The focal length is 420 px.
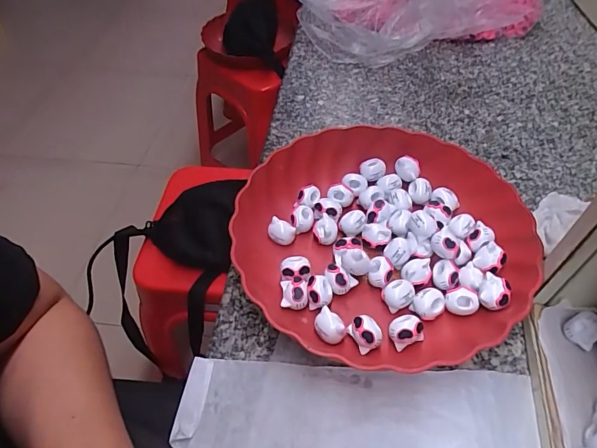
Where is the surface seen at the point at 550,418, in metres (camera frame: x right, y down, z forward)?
(0.170, 0.131, 0.286)

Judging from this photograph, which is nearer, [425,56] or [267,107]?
[425,56]

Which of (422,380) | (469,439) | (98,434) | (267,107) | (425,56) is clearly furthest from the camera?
(267,107)

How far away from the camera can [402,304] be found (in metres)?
0.34

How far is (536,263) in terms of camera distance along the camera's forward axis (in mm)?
334

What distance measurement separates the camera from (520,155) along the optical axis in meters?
0.49

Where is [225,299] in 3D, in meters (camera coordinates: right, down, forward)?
(-0.063, 0.065, 0.360)

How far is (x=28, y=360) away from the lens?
28.7 cm

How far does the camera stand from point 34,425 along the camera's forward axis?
25.0cm

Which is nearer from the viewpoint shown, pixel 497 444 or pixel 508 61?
pixel 497 444

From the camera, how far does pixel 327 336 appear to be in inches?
12.54

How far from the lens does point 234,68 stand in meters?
1.16

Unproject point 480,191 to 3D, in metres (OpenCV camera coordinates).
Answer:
(0.174, -0.031, 0.400)

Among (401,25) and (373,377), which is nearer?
(373,377)

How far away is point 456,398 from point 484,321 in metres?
0.07

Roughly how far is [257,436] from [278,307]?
93 millimetres

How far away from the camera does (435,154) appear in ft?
1.37

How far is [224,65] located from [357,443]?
1.11 meters

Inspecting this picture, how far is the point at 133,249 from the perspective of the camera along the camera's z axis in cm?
75.4

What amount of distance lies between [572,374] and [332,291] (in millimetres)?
182

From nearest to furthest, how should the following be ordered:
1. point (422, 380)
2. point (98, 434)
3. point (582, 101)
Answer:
1. point (98, 434)
2. point (422, 380)
3. point (582, 101)

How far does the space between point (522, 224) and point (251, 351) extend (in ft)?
0.84

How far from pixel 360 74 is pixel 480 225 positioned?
33.1 cm
